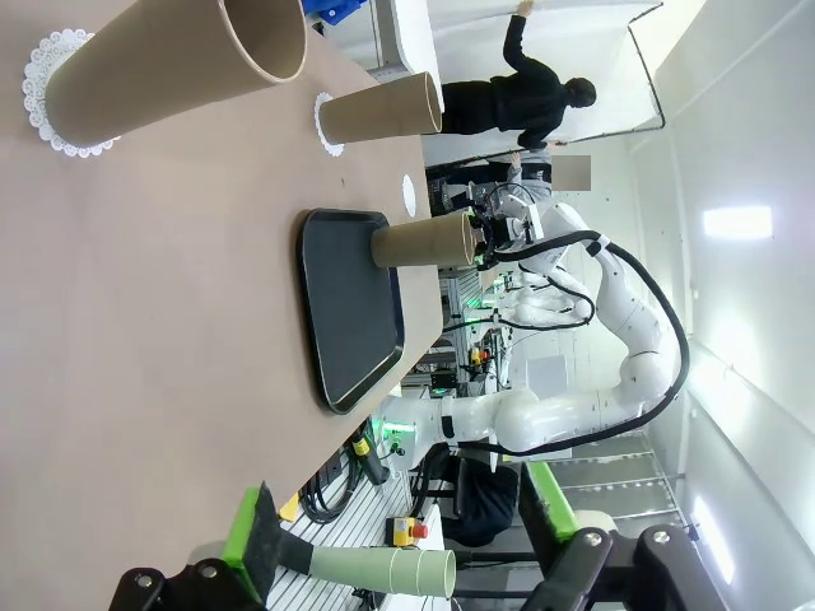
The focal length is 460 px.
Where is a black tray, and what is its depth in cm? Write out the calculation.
Position in the image: (350, 318)
Opposite edges: (338, 210), (364, 397)
Size in pixels = √((364 - 338)² + (397 - 210)²) = 189 px
True size ≈ 26.0 cm
Depth = focal length × true size / size in pixels = 460 × 26.0 / 189 = 63.3 cm
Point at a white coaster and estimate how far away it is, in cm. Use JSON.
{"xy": [45, 96], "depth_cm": 20.2}
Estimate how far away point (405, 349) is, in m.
0.891
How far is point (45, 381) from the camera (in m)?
0.210
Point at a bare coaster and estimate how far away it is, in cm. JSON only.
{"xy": [408, 194], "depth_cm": 98.8}
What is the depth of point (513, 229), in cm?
100.0
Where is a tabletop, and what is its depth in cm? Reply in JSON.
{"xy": [153, 318], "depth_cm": 30.5}
